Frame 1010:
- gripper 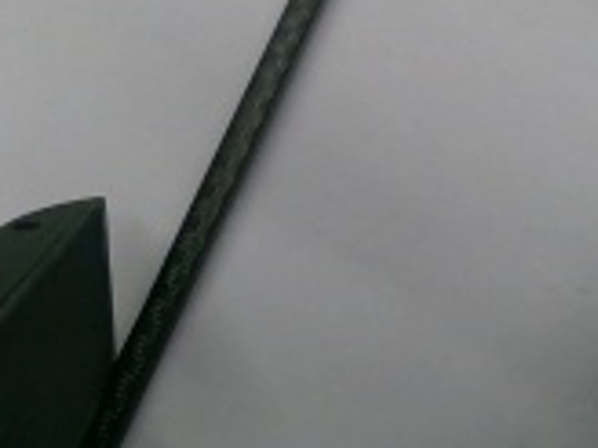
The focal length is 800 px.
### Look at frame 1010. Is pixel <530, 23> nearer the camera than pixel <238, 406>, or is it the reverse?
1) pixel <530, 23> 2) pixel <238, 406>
2

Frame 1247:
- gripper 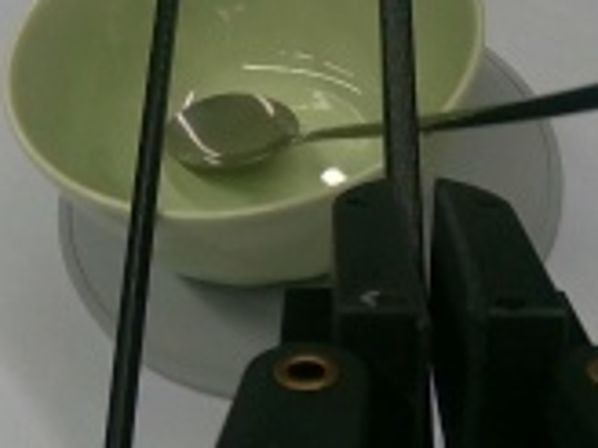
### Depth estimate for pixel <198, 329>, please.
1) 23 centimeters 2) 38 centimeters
1

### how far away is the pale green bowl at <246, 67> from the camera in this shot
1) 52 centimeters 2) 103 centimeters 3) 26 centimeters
3

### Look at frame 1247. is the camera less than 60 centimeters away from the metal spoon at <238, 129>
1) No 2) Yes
2

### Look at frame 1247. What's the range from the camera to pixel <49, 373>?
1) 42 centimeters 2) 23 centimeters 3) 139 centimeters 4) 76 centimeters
2

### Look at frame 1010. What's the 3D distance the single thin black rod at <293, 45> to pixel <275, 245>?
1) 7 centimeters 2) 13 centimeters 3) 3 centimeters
3

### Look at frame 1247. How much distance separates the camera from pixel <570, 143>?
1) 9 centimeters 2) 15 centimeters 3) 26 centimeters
3

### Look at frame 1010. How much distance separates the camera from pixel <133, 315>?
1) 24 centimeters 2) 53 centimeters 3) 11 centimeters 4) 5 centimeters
3

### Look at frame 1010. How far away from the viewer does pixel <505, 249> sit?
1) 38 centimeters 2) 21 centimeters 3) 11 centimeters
3

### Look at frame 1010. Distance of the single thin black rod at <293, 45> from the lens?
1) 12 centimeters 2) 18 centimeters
1

